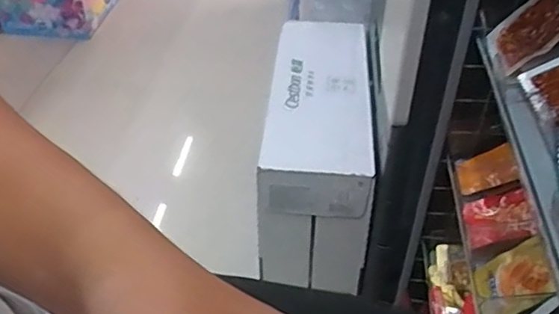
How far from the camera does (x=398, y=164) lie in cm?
88.4

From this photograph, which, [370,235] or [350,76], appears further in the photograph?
[350,76]

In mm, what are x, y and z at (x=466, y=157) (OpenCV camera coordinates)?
(253, 1, 806)

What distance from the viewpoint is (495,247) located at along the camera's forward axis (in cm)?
64.7

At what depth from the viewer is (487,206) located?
0.696 m

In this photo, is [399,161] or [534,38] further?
[399,161]

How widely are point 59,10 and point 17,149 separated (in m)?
1.833

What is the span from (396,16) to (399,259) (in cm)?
58.2

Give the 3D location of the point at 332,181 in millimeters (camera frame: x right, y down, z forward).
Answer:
(83, 38, 938)

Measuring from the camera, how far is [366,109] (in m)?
1.060

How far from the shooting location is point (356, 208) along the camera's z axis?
0.964 metres

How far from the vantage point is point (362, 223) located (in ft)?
3.215

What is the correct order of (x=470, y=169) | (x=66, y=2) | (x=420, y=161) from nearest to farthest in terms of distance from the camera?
(x=470, y=169), (x=420, y=161), (x=66, y=2)

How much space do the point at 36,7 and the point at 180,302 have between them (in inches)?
76.70

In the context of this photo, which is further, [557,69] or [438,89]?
[438,89]

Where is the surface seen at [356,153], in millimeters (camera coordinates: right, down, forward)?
(126, -5, 971)

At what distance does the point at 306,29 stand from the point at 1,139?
1065 mm

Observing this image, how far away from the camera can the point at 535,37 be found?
617 millimetres

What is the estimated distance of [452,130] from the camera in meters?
0.789

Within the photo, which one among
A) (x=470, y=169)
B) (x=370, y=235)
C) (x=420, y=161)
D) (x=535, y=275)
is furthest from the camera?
(x=370, y=235)

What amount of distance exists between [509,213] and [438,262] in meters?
0.217

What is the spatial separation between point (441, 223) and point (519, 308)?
1.093 feet

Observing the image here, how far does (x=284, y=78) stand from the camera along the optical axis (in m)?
1.143
